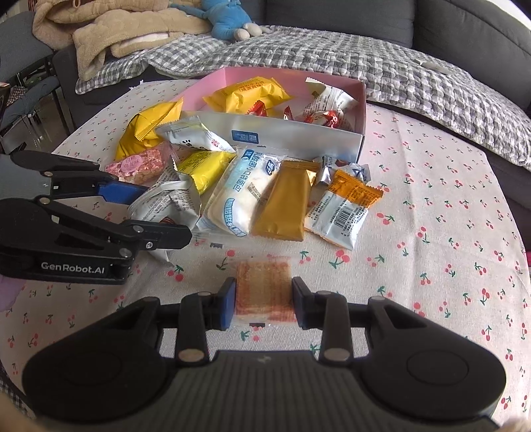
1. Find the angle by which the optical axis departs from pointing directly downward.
Roughly 41°.
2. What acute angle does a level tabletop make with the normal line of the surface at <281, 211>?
Roughly 89°.
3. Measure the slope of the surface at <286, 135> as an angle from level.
Roughly 88°.
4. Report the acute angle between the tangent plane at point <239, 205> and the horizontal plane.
Roughly 47°.
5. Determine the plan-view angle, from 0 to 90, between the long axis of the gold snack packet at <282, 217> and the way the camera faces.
Roughly 18°.
